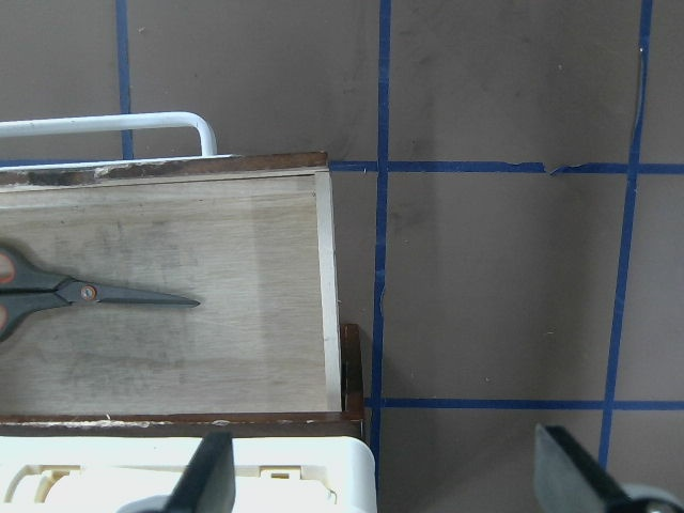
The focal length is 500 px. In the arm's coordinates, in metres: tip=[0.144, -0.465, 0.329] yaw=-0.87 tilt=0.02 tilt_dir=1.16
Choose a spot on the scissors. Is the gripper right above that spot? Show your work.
Scissors: at (29, 289)
Going straight down, the gripper lands at: (362, 287)
Error right in the image ≈ -0.243 m
Error up in the image ≈ 0.024 m
Image right, in the arm's axes = (cos(yaw), sin(yaw)) = (cos(-0.87), sin(-0.87)) = (0.645, -0.764)
Image up, in the arm's axes = (-sin(yaw), cos(yaw)) = (0.764, 0.645)
Move = error right × image right + error up × image up = -0.243 × (0.645, -0.764) + 0.024 × (0.764, 0.645) = (-0.138, 0.201) m
New position = tip + move = (0.144, -0.465) + (-0.138, 0.201) = (0.006, -0.264) m
Distance to move = √((-0.138)² + 0.201²) = 0.244 m
Lined up (within 0.02 m)? 0.244 ≥ 0.02, so no
